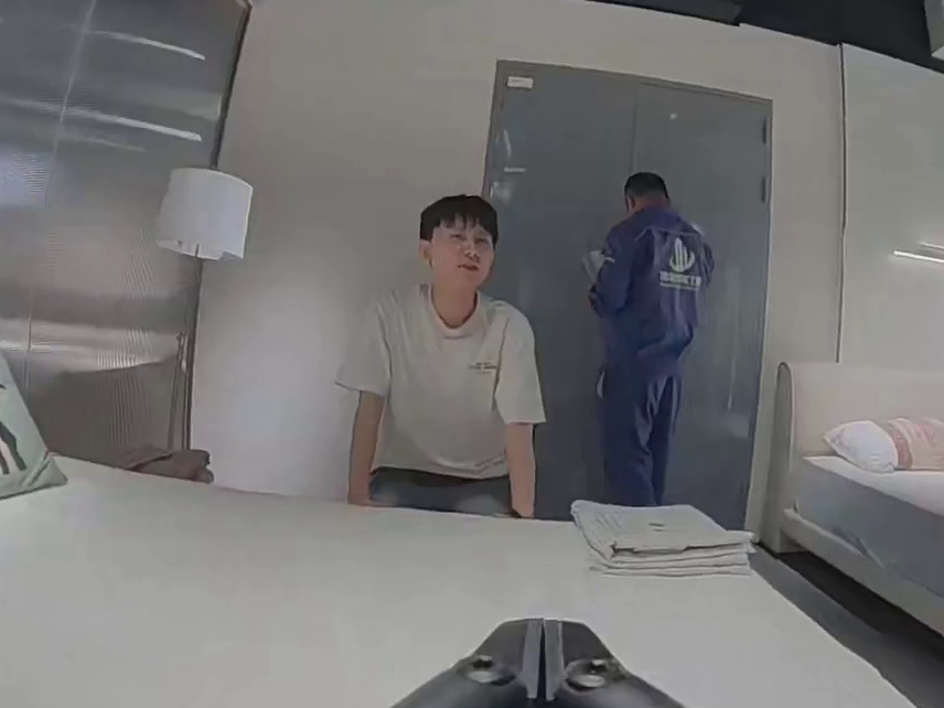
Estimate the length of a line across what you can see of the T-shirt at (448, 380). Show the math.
Physical size: about 48.9 cm
Edges: (341, 368), (539, 392)
Size in the image = sqrt((539 - 341)^2 + (392 - 368)^2) = 199 px
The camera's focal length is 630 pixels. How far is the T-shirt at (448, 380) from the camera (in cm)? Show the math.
Distance = focal length * physical size / size in the image = 630 * 48.9 / 199 = 154.8 cm
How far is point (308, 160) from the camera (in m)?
2.767
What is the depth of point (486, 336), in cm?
152.0
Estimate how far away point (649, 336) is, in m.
2.257
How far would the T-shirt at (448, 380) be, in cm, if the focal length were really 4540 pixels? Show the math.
Distance = focal length * physical size / size in the image = 4540 * 48.9 / 199 = 1115.6 cm
